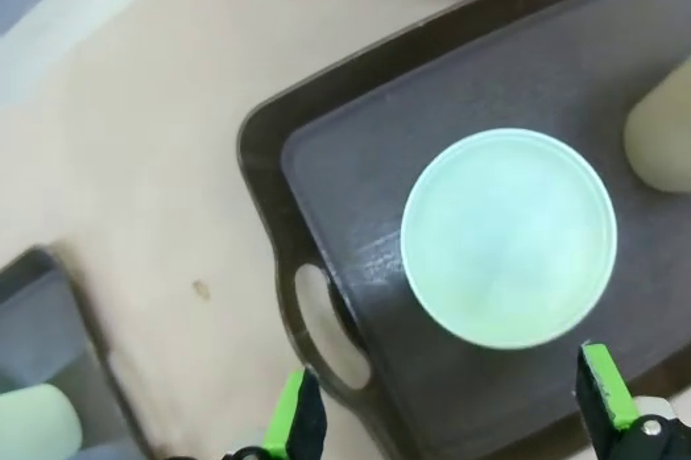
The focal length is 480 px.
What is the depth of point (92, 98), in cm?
29.4
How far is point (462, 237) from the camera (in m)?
0.26
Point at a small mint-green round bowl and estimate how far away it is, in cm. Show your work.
Position in the image: (467, 232)
Edges: (508, 129), (508, 348)
Apparent size = 348 - 129 = 219 px
Physical size ≈ 11.7 cm
Depth = focal length * physical size / apparent size = 480 * 11.7 / 219 = 25.6 cm
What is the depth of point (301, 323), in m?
0.29
